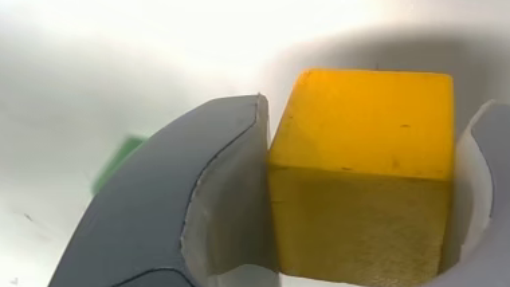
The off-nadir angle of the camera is 38°.
